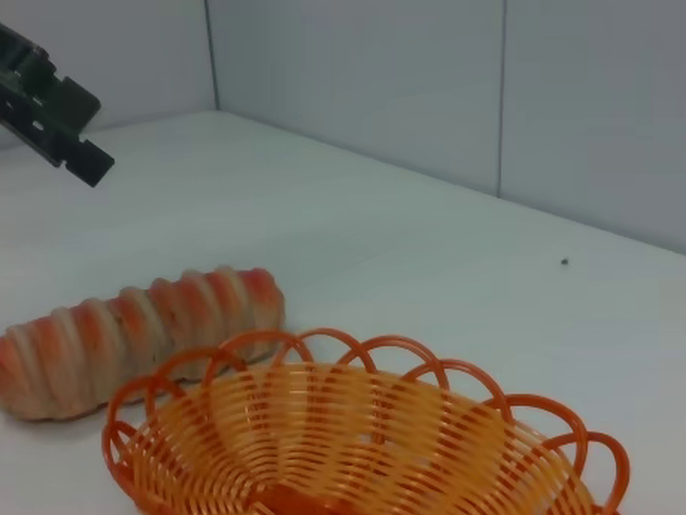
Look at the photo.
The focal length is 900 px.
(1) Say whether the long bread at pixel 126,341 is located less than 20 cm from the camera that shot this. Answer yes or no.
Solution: no
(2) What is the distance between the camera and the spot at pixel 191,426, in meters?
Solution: Its depth is about 0.354 m.
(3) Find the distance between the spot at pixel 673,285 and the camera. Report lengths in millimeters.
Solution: It's about 500 mm away.
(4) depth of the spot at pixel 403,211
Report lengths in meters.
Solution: 0.638 m from the camera.
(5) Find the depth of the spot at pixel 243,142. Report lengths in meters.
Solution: Close to 0.844 m.
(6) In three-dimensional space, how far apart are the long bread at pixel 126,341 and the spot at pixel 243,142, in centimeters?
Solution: Best guess: 46.8 cm.
